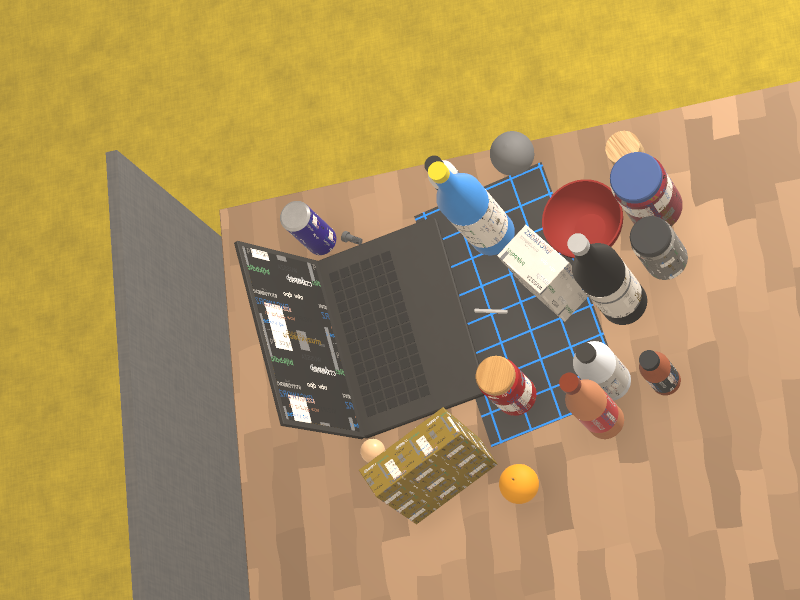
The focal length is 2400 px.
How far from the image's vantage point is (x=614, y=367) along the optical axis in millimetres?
3696

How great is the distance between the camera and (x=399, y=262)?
13.025 ft

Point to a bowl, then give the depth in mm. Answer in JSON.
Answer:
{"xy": [582, 215], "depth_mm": 3899}

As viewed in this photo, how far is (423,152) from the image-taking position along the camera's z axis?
5057 millimetres

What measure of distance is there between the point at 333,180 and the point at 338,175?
15mm

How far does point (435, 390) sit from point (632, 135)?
20.49 inches

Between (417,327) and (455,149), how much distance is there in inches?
46.08

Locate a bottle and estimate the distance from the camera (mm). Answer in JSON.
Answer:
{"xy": [602, 368], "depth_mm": 3675}

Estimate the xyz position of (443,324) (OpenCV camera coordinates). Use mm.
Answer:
(71, 40, 3912)

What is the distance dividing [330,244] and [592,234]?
0.447m

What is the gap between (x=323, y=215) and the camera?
4055 mm

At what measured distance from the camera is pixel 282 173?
16.894 feet

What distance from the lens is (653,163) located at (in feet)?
12.229

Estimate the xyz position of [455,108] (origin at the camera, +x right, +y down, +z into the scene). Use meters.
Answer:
(0.117, -0.404, 5.064)

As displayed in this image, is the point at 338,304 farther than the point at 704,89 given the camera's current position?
No

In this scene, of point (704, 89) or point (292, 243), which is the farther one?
point (704, 89)

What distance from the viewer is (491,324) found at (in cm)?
389.8

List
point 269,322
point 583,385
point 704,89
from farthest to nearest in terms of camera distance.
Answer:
point 704,89
point 269,322
point 583,385

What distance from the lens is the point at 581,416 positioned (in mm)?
3654
